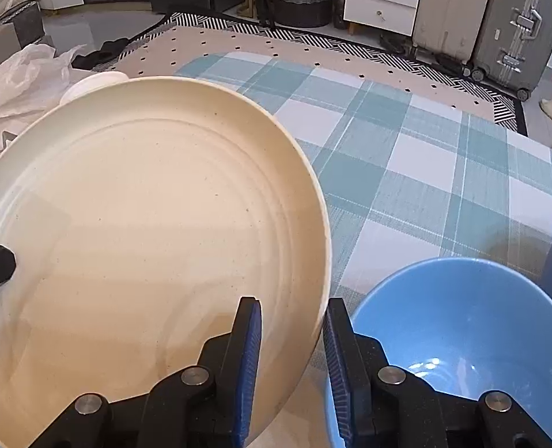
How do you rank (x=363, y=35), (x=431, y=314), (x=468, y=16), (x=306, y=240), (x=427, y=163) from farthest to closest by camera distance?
1. (x=363, y=35)
2. (x=468, y=16)
3. (x=427, y=163)
4. (x=431, y=314)
5. (x=306, y=240)

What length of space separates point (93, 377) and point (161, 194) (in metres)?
0.099

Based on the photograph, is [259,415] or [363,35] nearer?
[259,415]

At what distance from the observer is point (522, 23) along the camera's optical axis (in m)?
1.217

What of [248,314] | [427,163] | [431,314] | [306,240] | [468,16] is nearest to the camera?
[248,314]

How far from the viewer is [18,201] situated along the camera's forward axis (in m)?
0.176

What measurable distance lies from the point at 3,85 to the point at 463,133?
0.988 metres

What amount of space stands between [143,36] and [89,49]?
39.8 centimetres

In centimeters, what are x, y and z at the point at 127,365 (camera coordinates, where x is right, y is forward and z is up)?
(-7.1, 14.8, -6.7)

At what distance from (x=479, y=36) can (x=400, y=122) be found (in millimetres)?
1559

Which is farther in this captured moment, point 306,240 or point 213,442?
point 306,240

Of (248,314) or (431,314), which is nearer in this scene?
(248,314)

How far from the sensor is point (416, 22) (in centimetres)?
156.0

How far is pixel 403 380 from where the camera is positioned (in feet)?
0.235

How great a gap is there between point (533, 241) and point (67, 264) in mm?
460

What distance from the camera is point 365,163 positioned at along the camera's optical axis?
0.415 metres

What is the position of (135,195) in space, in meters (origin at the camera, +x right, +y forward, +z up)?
(-0.074, 0.176, 0.015)

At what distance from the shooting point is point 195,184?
0.174m

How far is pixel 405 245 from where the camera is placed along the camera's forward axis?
34.4 cm

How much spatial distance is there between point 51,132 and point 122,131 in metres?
0.049

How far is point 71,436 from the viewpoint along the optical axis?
53 mm

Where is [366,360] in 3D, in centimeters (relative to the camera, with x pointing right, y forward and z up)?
(2.3, 8.2, -3.5)

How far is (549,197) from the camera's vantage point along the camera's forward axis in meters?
0.387
